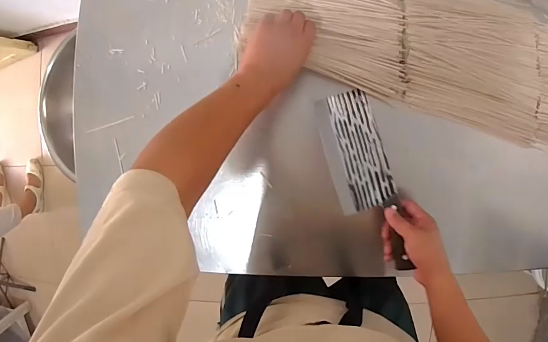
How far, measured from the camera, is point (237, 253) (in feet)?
2.22

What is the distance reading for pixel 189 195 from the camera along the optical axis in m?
0.39

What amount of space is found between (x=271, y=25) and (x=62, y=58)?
1153 millimetres

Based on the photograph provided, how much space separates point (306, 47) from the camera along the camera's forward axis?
53.1 centimetres

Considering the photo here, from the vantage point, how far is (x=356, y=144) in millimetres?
599

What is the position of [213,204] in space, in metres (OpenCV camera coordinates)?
(-0.107, 0.059, 0.672)

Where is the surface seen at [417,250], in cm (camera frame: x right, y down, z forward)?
(20.8, 11.6, 52.2)

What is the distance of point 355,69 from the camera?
0.58 m

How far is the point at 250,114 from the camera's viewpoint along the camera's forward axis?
473 mm

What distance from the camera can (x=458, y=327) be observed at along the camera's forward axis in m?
0.43

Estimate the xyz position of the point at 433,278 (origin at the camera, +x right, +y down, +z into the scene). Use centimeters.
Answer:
(22.5, 15.4, 49.5)

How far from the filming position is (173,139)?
375 mm

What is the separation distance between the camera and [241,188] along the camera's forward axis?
66.7 centimetres
